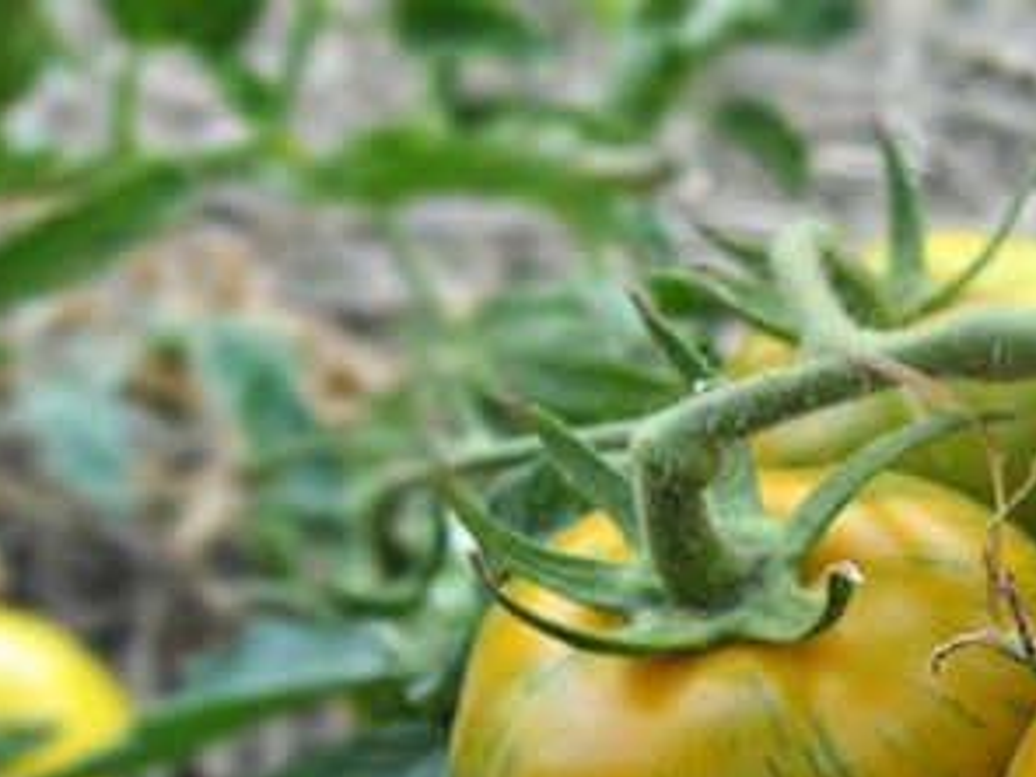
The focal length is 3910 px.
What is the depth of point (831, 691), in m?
0.308
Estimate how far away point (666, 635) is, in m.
0.306
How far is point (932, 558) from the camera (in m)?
0.318
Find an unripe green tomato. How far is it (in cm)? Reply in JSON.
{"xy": [1020, 435], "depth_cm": 33.8}
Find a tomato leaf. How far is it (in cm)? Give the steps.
Location: (484, 173)
Endpoints: (323, 159), (652, 187)
Size in pixels = √((652 - 323)² + (187 - 159)²) = 330 px
Actual size ≈ 4.3 cm
Distance from the camera = focal length · actual size / size in pixels = 3910 · 4.3 / 330 = 50.9 cm
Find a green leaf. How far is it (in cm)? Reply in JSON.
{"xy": [246, 691], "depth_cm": 41.8}
